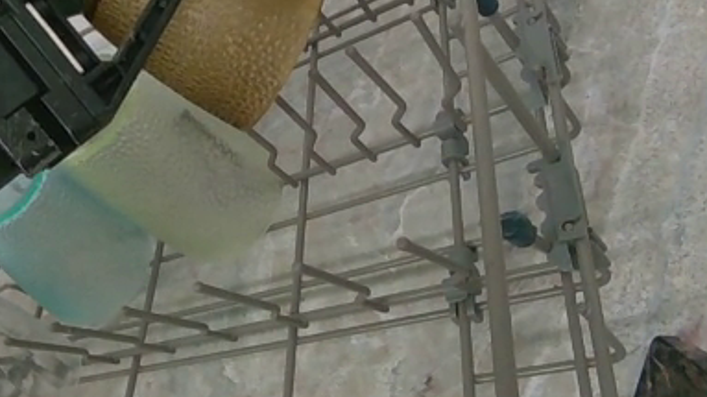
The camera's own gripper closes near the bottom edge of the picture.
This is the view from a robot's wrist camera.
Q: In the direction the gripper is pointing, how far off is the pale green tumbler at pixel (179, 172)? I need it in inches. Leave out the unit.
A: 9.0
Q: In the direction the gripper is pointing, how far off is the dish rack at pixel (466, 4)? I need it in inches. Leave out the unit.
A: 5.3
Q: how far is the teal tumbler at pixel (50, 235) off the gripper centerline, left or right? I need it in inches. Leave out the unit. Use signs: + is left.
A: 4.7
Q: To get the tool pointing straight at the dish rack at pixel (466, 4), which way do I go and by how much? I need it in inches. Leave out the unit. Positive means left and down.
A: -2.1, -0.4
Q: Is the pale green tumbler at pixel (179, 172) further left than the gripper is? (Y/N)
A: Y
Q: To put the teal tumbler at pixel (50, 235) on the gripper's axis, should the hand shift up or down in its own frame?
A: down
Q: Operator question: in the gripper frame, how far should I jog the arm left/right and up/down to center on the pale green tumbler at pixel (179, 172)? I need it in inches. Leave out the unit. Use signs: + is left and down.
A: 1.9, 4.1
